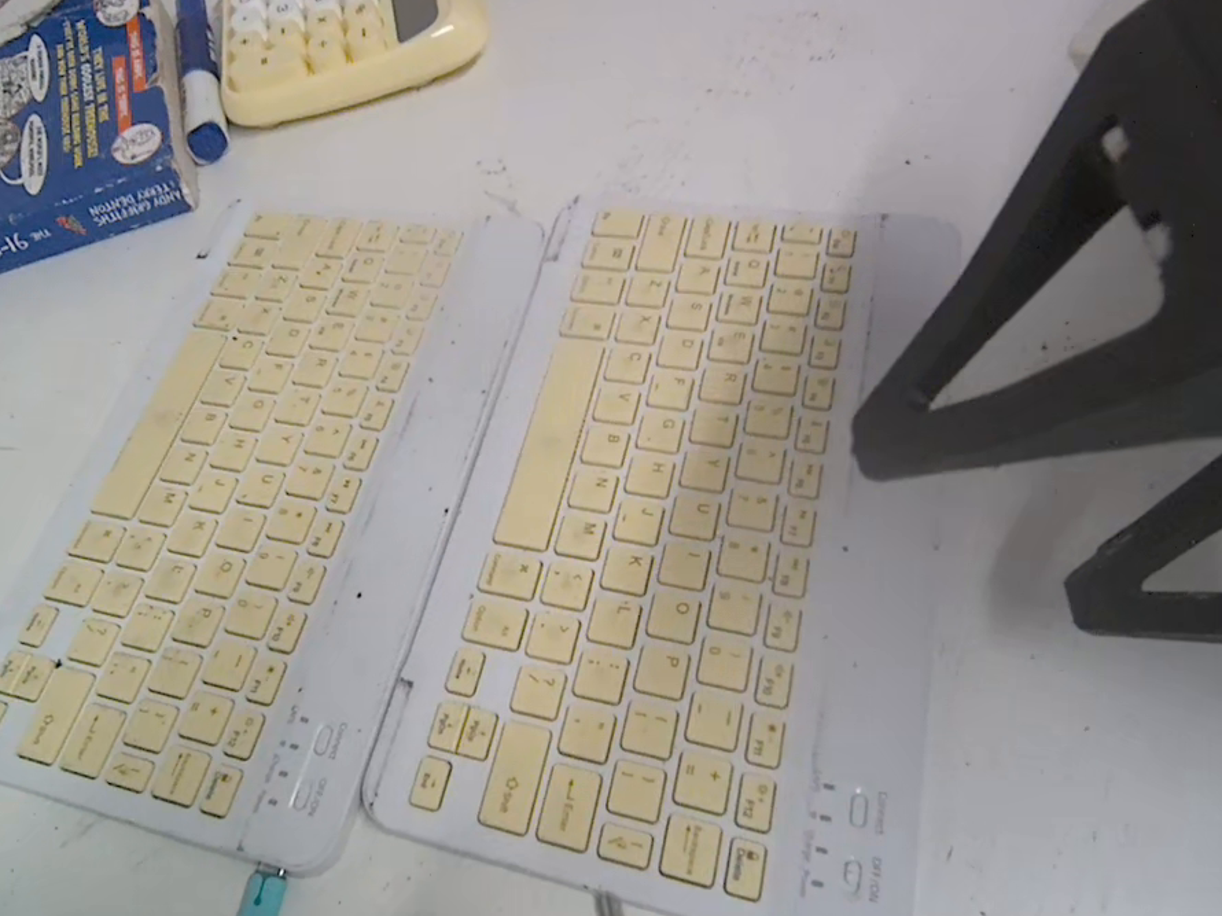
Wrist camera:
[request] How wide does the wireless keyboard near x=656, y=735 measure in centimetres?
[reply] About 14.7 centimeters.
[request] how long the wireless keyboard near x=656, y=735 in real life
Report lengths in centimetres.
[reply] Maybe 23.7 centimeters.
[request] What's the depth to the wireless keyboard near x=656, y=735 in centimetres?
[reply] Roughly 26.3 centimeters from the viewpoint.
